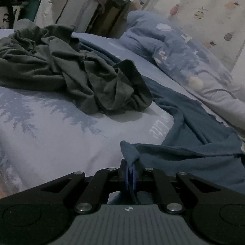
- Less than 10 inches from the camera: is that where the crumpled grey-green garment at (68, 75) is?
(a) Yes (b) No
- a
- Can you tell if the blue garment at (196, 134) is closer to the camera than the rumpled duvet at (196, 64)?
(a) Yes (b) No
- a
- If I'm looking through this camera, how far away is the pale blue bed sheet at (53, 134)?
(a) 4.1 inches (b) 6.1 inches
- b
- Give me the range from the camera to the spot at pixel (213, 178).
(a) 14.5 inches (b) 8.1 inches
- b
